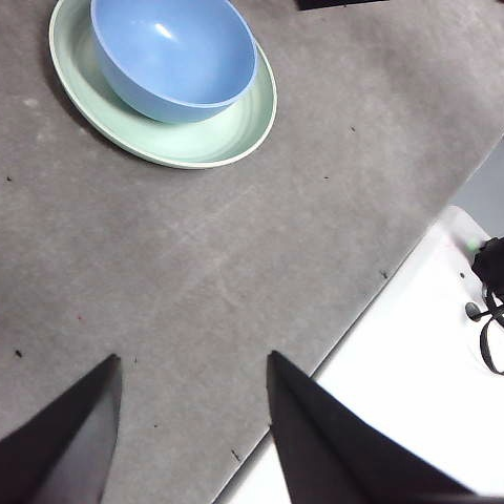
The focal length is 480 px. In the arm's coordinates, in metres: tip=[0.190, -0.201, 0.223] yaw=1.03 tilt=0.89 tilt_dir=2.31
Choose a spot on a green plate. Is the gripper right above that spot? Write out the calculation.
Green plate: at (219, 141)
Going straight down, the gripper lands at: (87, 446)
Error right in the image ≈ 0.088 m
Error up in the image ≈ 0.251 m
Image right, in the arm's axes = (cos(yaw), sin(yaw)) = (cos(1.03), sin(1.03)) = (0.515, 0.857)
Image up, in the arm's axes = (-sin(yaw), cos(yaw)) = (-0.857, 0.515)
Move = error right × image right + error up × image up = 0.088 × (0.515, 0.857) + 0.251 × (-0.857, 0.515) = (-0.170, 0.205) m
New position = tip + move = (0.190, -0.201) + (-0.170, 0.205) = (0.020, 0.004) m
Distance to move = √((-0.170)² + 0.205²) = 0.266 m
Lined up (within 0.02 m)? 0.266 ≥ 0.02, so no
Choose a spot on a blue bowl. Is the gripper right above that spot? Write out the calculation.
Blue bowl: at (180, 58)
Going straight down, the gripper lands at: (87, 446)
Error right in the image ≈ 0.047 m
Error up in the image ≈ 0.326 m
Image right, in the arm's axes = (cos(yaw), sin(yaw)) = (cos(1.03), sin(1.03)) = (0.515, 0.857)
Image up, in the arm's axes = (-sin(yaw), cos(yaw)) = (-0.857, 0.515)
Move = error right × image right + error up × image up = 0.047 × (0.515, 0.857) + 0.326 × (-0.857, 0.515) = (-0.255, 0.208) m
New position = tip + move = (0.190, -0.201) + (-0.255, 0.208) = (-0.065, 0.007) m
Distance to move = √((-0.255)² + 0.208²) = 0.329 m
Lined up (within 0.02 m)? 0.329 ≥ 0.02, so no
